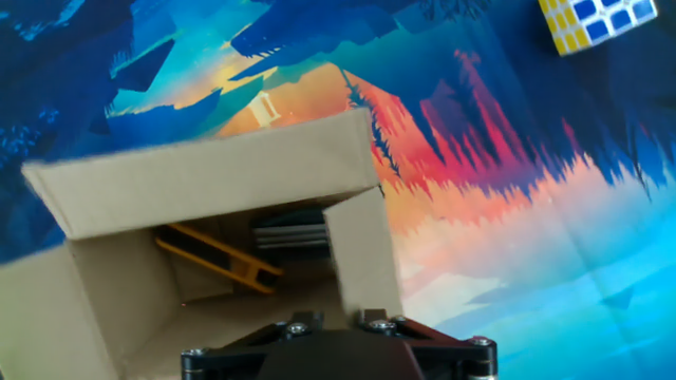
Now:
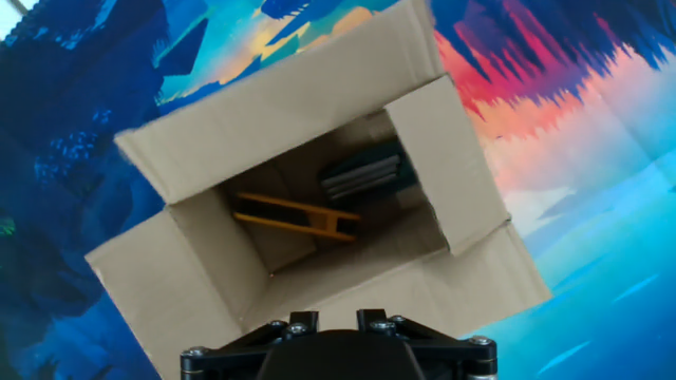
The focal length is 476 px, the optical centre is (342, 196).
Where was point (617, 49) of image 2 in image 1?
[577, 157]
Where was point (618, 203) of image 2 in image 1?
[546, 306]
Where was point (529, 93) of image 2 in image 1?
[481, 182]
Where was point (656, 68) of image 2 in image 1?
[611, 183]
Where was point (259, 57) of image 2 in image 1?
[219, 90]
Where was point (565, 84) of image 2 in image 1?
[518, 181]
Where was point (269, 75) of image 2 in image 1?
[194, 149]
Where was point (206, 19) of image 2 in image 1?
[173, 40]
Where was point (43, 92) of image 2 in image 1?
out of view
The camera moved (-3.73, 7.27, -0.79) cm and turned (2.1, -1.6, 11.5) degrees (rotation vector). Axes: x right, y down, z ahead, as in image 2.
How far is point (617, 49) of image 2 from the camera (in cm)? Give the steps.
Match in image 1: (577, 157)
Lens distortion: small
Without the rotation = (577, 157) rotated by (-2.1, 1.6, -11.5) degrees = (582, 126)
Disparity in y = 126 - 49 = 77 px
Pixels from centre = 126 - 196 = -70 px
Depth = (focal length * move down - pixels from centre * move ahead) / disparity = (476 * 7.27 - (-70) * (-0.79)) / 77 = (3460.52 - 55.3) / 77 = 3405.22 / 77 = 44.2 cm
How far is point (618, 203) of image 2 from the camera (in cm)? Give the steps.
Match in image 1: (546, 306)
Lens distortion: small
Without the rotation = (546, 306) rotated by (-2.1, 1.6, -11.5) degrees = (584, 281)
Disparity in y = 281 - 203 = 78 px
Pixels from centre = 281 - 196 = 85 px
Depth = (focal length * move down - pixels from centre * move ahead) / disparity = (476 * 7.27 - 85 * (-0.79)) / 78 = (3460.52 - (-67.15)) / 78 = 3527.67 / 78 = 45.2 cm
